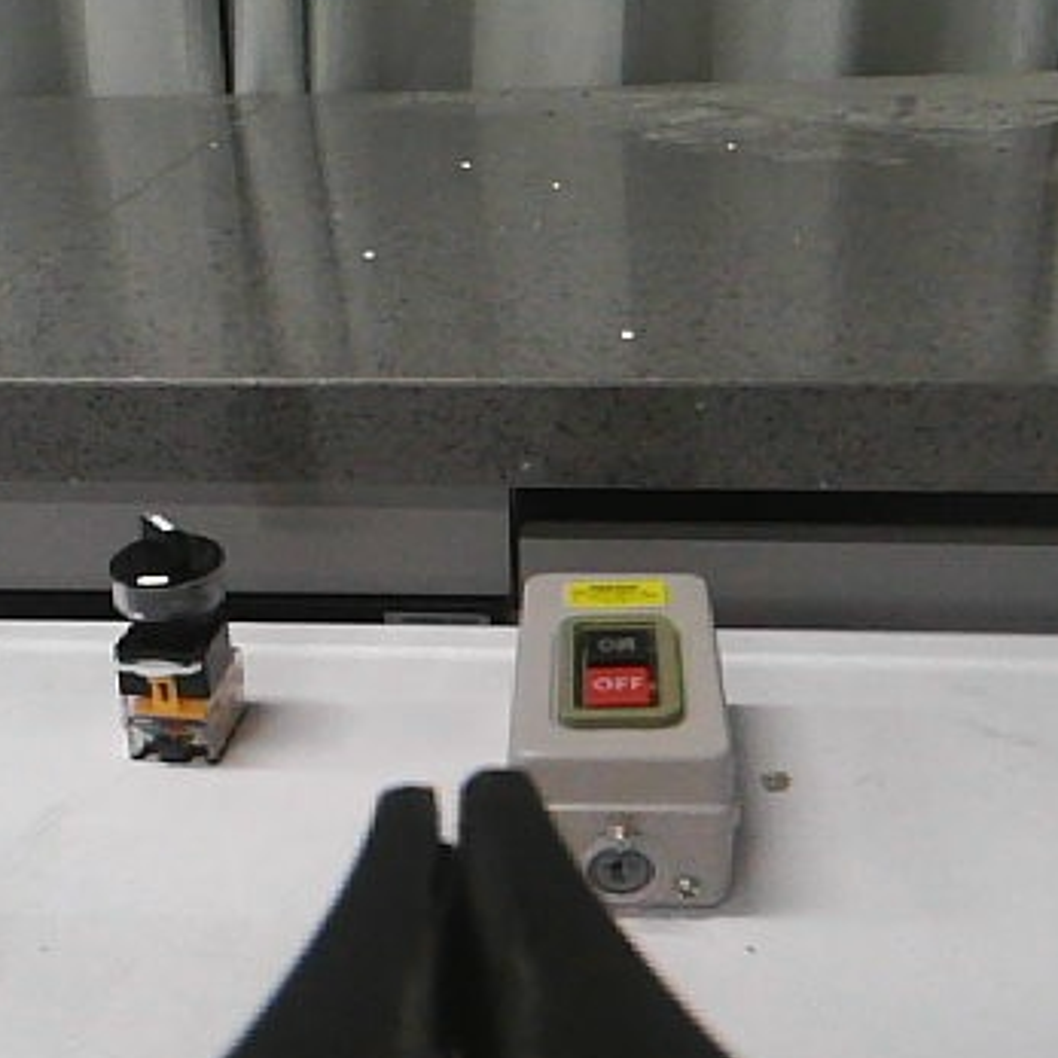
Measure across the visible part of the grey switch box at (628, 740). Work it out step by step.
Actual size ≈ 5.6 cm
Endpoints: (510, 740), (730, 740)
Size in pixels = 730 - 510 = 220 px
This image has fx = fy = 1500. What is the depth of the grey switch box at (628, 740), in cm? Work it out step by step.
Distance = focal length · actual size / size in pixels = 1500 · 5.6 / 220 = 38.2 cm
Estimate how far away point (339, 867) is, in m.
0.419
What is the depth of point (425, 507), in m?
0.531
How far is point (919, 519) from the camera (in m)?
0.512
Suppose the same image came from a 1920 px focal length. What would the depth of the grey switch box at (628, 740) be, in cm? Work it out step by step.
Distance = focal length · actual size / size in pixels = 1920 · 5.6 / 220 = 48.9 cm
